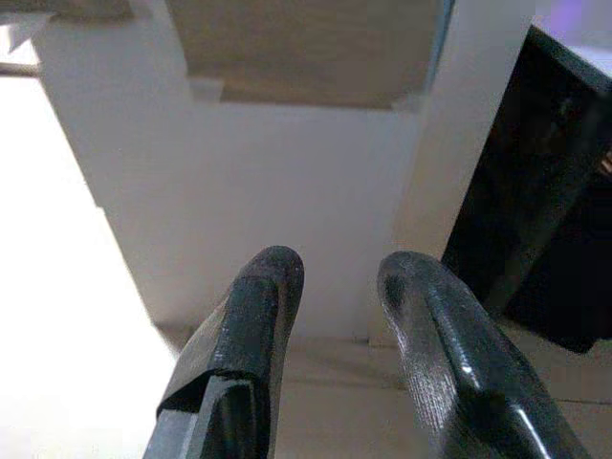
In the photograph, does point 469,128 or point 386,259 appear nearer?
point 386,259

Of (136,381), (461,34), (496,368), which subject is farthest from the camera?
(136,381)

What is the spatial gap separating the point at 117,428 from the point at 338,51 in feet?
2.715

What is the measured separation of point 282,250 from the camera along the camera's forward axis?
9.7 cm

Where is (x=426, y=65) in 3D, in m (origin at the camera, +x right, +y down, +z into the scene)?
(0.147, -0.205, 0.485)

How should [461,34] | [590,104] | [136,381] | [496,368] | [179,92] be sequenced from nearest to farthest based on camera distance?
[496,368]
[590,104]
[461,34]
[179,92]
[136,381]

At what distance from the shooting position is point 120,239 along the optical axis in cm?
75.7

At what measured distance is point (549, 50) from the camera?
45.9cm

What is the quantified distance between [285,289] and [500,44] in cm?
51.2

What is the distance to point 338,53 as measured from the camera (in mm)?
477

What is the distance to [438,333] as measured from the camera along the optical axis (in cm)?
6.7

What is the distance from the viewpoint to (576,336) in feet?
3.157

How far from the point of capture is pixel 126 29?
472 millimetres

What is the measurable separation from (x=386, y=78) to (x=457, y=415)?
49.6 centimetres

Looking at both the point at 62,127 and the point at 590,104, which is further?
the point at 62,127

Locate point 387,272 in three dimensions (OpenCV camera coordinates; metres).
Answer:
(0.019, 0.011, 0.096)

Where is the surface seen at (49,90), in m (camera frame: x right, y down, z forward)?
(-0.370, -0.194, 0.540)

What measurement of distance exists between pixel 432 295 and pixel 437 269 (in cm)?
1.1

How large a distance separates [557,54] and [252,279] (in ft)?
1.710

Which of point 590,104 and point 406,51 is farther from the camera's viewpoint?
point 406,51

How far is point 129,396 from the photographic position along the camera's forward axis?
32.57 inches

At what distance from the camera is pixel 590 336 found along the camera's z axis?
3.135ft

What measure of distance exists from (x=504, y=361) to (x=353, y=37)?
0.475 m
